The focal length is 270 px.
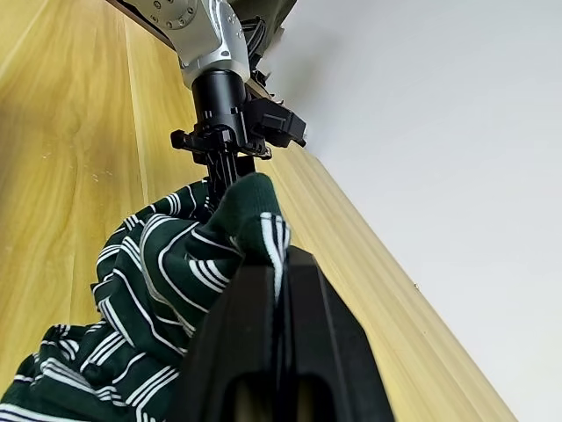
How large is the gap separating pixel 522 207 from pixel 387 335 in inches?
19.28

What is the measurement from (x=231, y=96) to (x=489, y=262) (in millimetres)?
742

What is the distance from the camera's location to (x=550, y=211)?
59.9cm

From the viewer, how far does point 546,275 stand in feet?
1.921

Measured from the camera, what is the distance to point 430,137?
81.9cm

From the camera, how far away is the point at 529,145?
0.645 metres

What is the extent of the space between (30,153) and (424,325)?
74.0 centimetres

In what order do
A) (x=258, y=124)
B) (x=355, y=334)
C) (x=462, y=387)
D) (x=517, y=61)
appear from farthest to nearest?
1. (x=517, y=61)
2. (x=462, y=387)
3. (x=258, y=124)
4. (x=355, y=334)

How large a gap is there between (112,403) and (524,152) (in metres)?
0.902

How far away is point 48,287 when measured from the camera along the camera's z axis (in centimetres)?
18.4

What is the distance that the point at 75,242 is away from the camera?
8.56 inches

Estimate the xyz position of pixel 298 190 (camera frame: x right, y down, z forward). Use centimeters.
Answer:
(4.2, -9.6, 68.6)

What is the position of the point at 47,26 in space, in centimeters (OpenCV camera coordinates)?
(-37.4, -32.1, 41.4)

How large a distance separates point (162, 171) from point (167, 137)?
4.14 inches

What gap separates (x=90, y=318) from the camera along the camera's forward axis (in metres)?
0.189

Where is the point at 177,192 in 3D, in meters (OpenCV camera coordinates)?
(-0.090, -0.030, 0.232)

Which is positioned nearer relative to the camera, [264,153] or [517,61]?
[264,153]

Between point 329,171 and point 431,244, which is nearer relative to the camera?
point 431,244

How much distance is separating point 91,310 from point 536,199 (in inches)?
33.92

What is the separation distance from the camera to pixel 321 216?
667 mm

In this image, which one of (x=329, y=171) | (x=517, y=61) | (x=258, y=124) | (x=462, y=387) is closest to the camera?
(x=258, y=124)

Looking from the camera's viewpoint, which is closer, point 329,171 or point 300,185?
point 300,185

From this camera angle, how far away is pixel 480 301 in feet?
2.196
